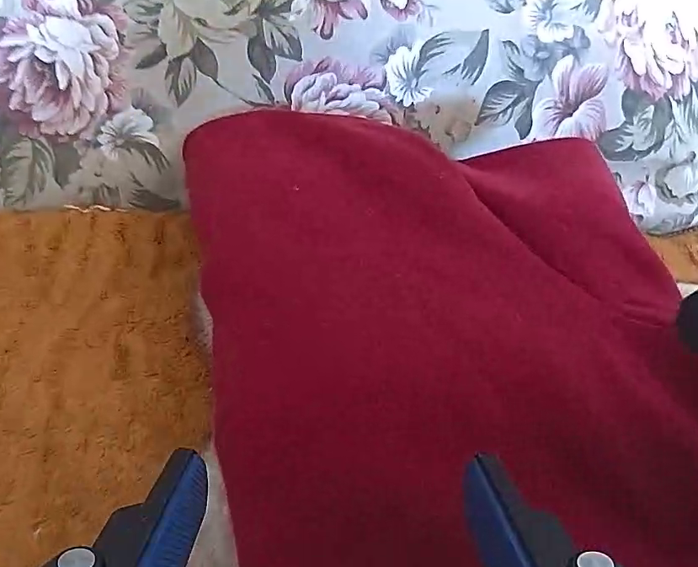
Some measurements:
Which one is more distant from the lens: the dark red fleece garment at 424,379 or the plush orange blanket at 20,337?
The plush orange blanket.
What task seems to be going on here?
Possibly folding or arranging cloth
How far is the floral bedspread at 87,0 from where the picture was taken? I need it in meters.
About 0.212 m.
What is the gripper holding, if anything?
Nothing; its jaws are open
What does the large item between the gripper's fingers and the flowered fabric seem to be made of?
Soft fabric, possibly fleece
Determine whether the spot at pixel 551,270 or the spot at pixel 242,550 is closer to the camera.
The spot at pixel 242,550.
